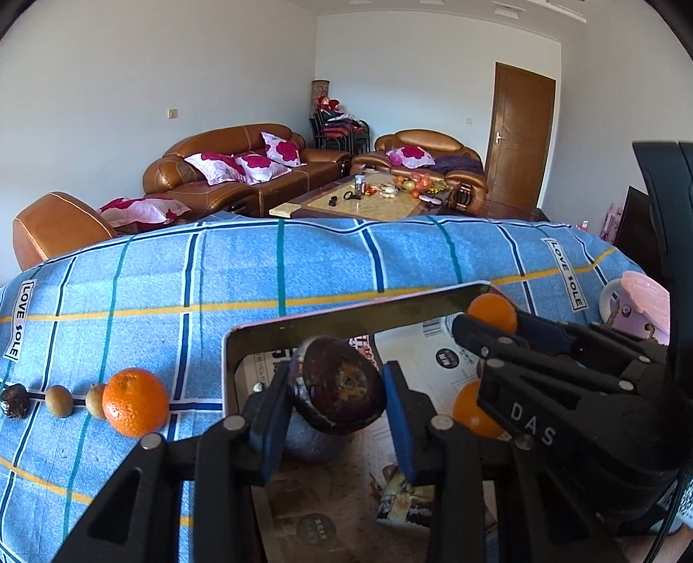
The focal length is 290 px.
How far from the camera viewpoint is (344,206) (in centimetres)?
146.0

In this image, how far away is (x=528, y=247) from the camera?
0.860 feet

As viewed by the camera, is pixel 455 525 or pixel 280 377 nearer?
pixel 455 525

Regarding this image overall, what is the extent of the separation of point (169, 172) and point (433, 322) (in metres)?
2.275

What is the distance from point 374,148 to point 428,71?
4.773 feet

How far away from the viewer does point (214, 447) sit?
5.9 centimetres

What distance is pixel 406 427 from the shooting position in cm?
7.4

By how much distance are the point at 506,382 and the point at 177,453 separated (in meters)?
0.103

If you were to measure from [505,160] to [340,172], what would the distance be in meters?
2.370

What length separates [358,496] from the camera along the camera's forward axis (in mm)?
115

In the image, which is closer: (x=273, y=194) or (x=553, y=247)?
(x=553, y=247)

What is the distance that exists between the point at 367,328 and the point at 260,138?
297.0cm

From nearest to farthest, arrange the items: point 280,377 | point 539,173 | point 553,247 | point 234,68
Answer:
point 280,377
point 553,247
point 234,68
point 539,173

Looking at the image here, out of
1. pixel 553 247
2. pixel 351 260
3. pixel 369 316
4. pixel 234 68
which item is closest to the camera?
pixel 369 316

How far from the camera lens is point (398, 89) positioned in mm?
3285

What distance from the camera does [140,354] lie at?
6.81 inches

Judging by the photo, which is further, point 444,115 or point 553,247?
point 444,115

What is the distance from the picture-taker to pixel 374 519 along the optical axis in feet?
0.341

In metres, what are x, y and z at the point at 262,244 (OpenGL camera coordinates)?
(-0.070, 0.031, -0.229)

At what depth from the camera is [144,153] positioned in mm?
1735

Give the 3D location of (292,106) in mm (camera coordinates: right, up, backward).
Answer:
(-707, 2402, -3299)

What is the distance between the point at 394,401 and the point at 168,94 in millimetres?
2792

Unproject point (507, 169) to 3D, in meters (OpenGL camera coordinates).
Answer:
(2.290, 1.619, -3.348)
